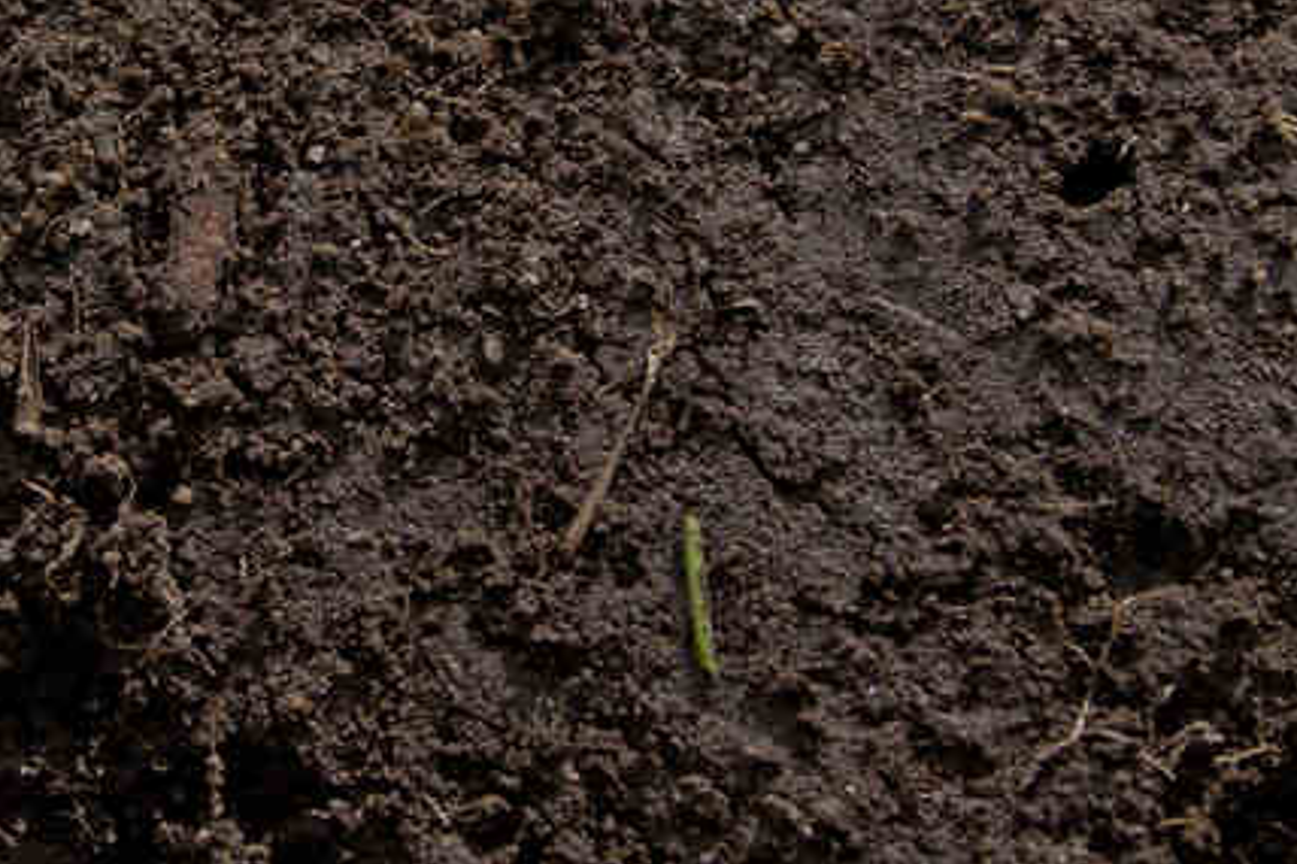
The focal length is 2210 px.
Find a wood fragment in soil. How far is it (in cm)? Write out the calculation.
Pixel: (625, 435)
Opposite edges: (571, 556), (668, 319)
Size in pixels = sqrt((668 - 571)^2 + (556 - 319)^2) = 256 px
Real size ≈ 1.9 cm
Distance from the camera = focal length * real size / size in pixels = 2210 * 1.9 / 256 = 16.4 cm
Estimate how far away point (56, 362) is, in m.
0.161
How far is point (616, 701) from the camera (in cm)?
15.6
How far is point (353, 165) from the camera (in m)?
0.164
